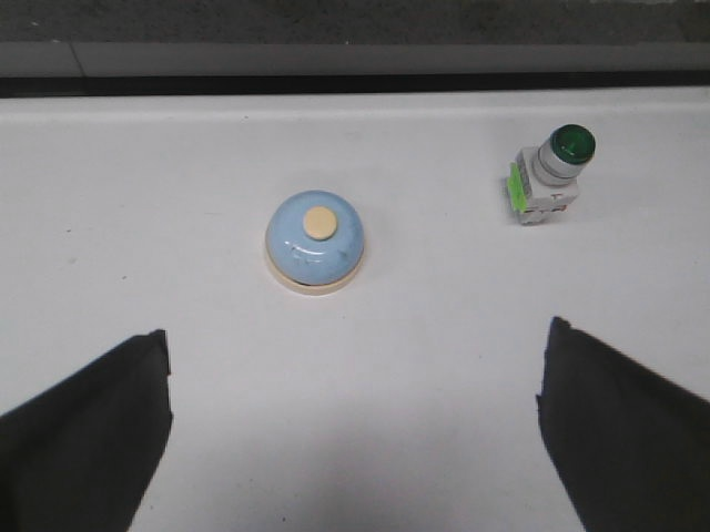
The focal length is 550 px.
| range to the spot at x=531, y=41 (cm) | 34.1 |
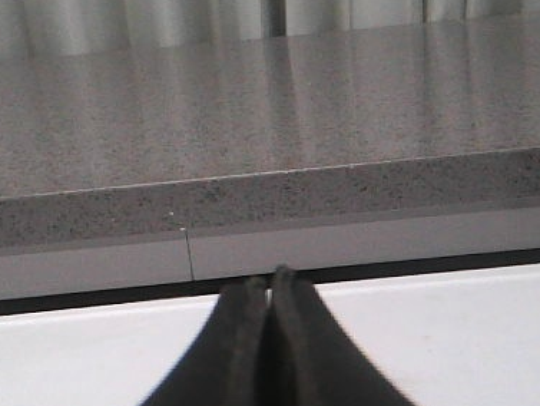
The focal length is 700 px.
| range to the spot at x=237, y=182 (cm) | 49.7 |
